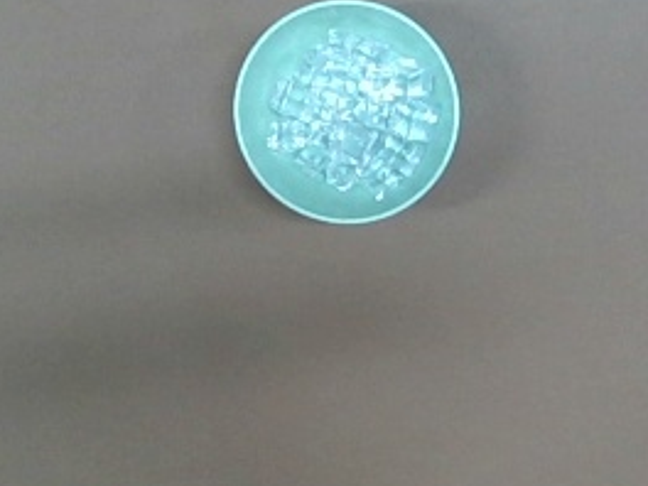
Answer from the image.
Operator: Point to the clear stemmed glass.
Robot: I'd need a view that shows the clear stemmed glass, and this one doesn't.
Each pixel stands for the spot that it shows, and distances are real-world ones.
Operator: need distance the spot at (x=359, y=374) to the spot at (x=362, y=133)
Robot: My estimate is 17.0 centimeters.
Operator: Please report the distance between the lens and the pale green round bowl at (x=261, y=146).
Robot: About 59.5 centimeters from the camera.
